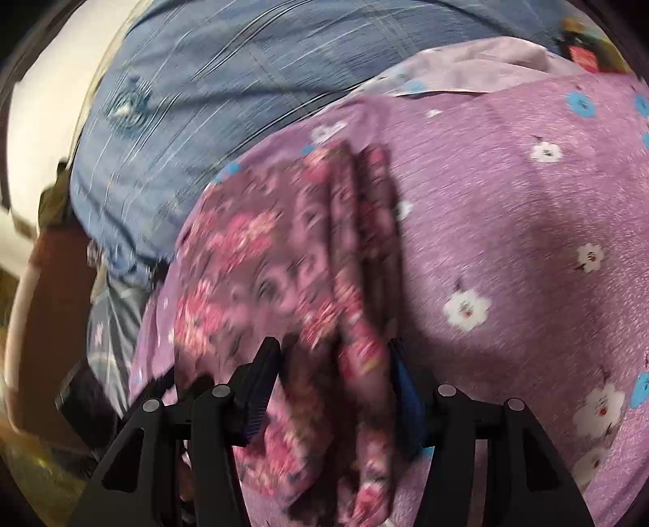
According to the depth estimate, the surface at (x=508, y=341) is 98 mm from the camera.
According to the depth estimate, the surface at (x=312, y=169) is 179 mm from the camera.
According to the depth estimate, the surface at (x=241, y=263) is 173 mm from the camera.
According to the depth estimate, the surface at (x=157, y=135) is 305 mm from the camera.
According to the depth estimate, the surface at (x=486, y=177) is 131 mm from the camera.
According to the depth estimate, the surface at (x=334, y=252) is 146 mm from the camera.
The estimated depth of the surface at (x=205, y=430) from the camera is 56 mm.
